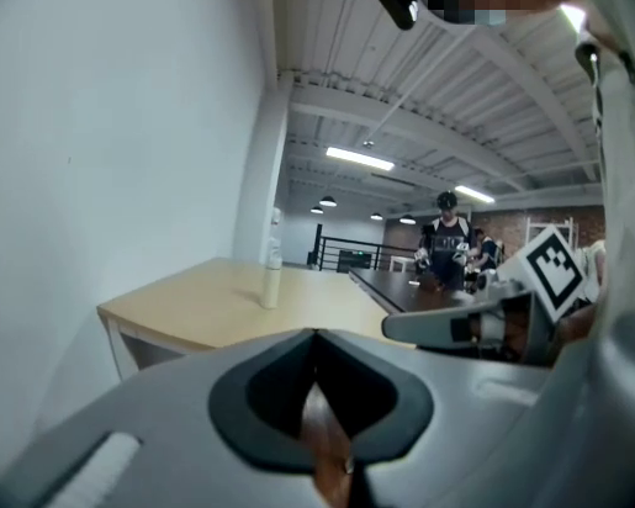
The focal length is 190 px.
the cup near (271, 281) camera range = 64cm
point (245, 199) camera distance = 171cm
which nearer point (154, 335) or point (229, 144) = point (154, 335)
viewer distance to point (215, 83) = 66cm
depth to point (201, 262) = 107cm
